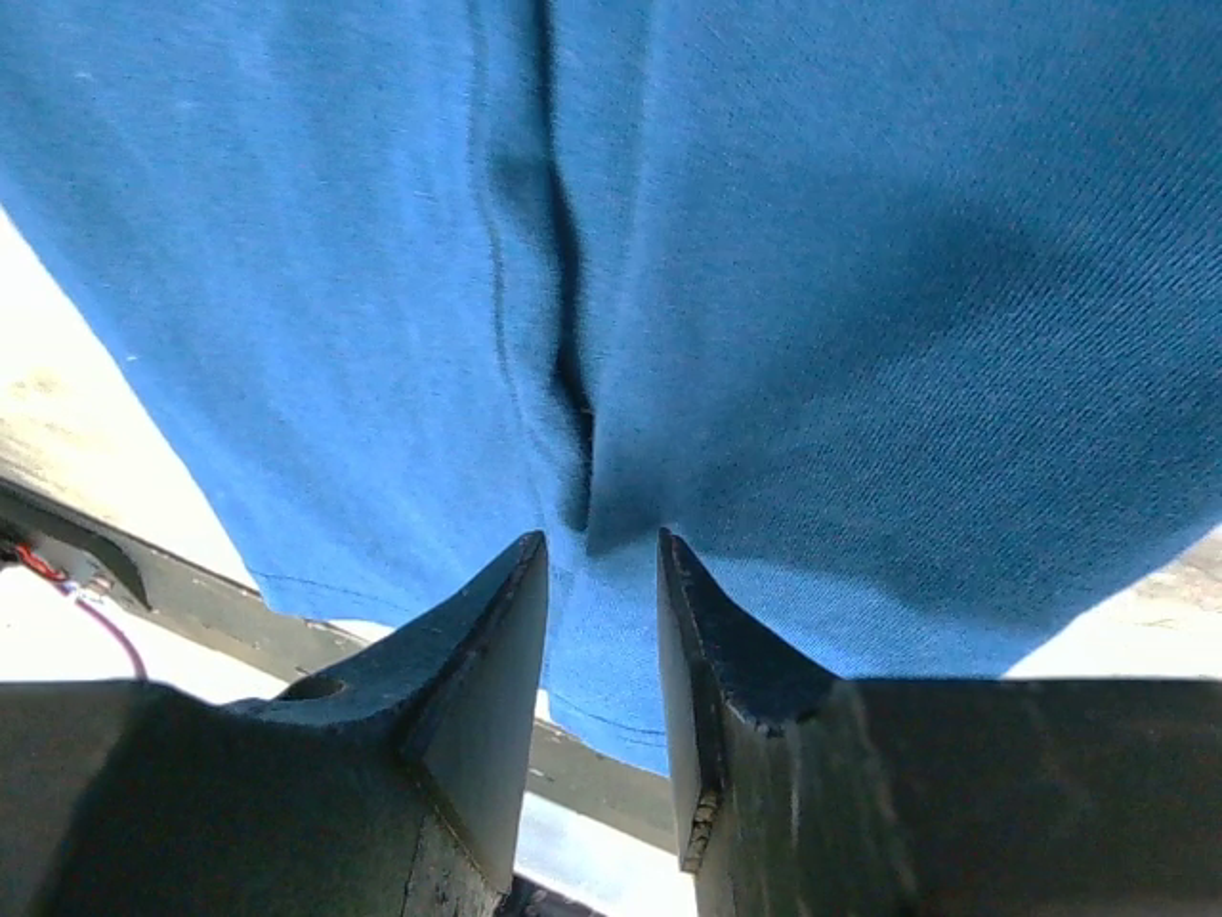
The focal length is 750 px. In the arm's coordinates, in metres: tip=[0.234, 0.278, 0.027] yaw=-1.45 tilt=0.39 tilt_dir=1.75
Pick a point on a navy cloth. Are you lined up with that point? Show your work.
Navy cloth: at (837, 291)
Going straight down, the gripper lands at: (604, 537)
Error right in the picture: about 0.032 m
Error up in the picture: about 0.067 m
Picture right, in the arm's axes = (cos(yaw), sin(yaw)) = (cos(-1.45), sin(-1.45)) = (0.121, -0.993)
Picture up, in the arm's axes = (-sin(yaw), cos(yaw)) = (0.993, 0.121)
Move = error right * picture right + error up * picture up = 0.032 * (0.121, -0.993) + 0.067 * (0.993, 0.121) = (0.070, -0.024) m
Target = tip + move = (0.234, 0.278) + (0.070, -0.024) = (0.304, 0.254) m
Length of the move = sqrt(0.070^2 + (-0.024)^2) = 0.074 m
Lined up (within 0.02 m)? 0.074 >= 0.02, so no
